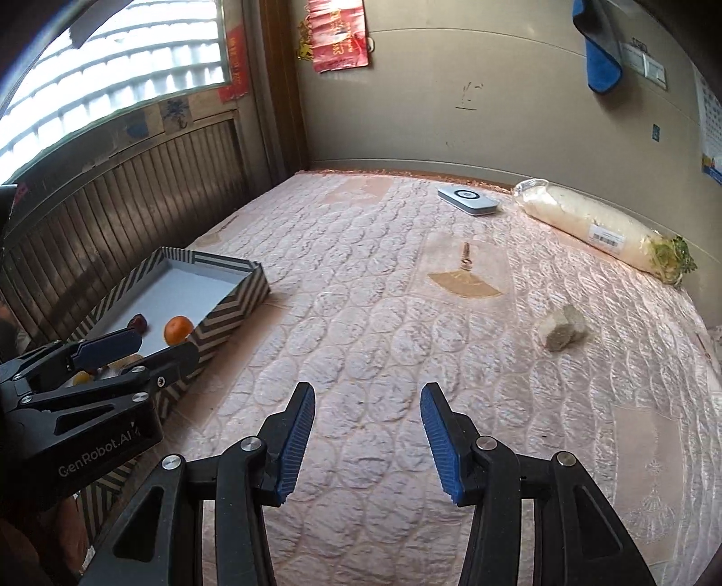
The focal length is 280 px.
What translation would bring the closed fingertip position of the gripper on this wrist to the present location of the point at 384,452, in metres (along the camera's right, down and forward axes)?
(0.012, 0.043, 0.024)

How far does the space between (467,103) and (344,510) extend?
2.556ft

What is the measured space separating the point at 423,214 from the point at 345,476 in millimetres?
347

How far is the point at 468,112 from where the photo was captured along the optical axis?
505 mm

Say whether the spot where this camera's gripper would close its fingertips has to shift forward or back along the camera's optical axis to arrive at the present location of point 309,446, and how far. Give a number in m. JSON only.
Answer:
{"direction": "forward", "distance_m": 0.031}

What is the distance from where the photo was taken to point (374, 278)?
270 millimetres

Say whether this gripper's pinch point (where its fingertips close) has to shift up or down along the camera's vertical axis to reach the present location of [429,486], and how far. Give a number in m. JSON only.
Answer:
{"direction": "down", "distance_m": 0.058}

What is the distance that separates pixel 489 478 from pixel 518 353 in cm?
16.2

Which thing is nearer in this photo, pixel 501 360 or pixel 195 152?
pixel 501 360

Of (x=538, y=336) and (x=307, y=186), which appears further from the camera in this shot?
(x=307, y=186)

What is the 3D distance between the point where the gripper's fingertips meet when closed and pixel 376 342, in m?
0.089

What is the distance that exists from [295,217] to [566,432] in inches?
16.82

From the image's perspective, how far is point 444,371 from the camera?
190 millimetres

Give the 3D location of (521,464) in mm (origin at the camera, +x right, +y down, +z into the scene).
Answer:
(48, 43, 65)

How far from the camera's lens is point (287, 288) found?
271 mm

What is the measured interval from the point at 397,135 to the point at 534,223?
46.8 cm

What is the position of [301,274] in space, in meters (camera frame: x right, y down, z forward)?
(-0.065, -0.048, 0.286)

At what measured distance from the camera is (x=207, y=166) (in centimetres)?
48.2

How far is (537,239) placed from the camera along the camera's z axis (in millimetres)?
313

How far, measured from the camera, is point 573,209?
0.284 meters

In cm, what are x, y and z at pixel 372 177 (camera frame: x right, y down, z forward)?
(1.9, -29.0, 51.0)

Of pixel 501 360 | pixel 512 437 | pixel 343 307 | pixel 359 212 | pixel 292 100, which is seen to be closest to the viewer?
pixel 512 437

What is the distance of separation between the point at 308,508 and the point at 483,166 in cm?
76.6

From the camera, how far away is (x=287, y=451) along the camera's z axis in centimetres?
7.6

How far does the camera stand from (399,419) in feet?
0.553

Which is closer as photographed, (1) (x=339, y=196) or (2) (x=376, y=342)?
(2) (x=376, y=342)

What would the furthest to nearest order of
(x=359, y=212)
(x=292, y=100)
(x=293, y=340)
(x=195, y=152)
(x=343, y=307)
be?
(x=292, y=100)
(x=195, y=152)
(x=359, y=212)
(x=343, y=307)
(x=293, y=340)
